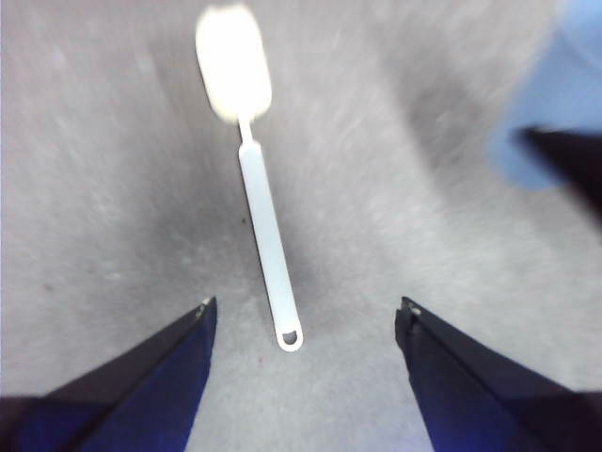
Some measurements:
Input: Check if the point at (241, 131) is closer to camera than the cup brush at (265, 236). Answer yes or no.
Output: No.
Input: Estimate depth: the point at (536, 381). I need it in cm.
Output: 7.3 cm.
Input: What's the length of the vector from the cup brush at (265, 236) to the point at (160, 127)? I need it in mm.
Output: 137 mm.
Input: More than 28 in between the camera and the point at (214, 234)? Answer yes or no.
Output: No.
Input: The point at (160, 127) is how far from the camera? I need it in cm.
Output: 36.7 cm.
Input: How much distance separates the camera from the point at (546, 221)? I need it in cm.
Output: 40.8 cm.
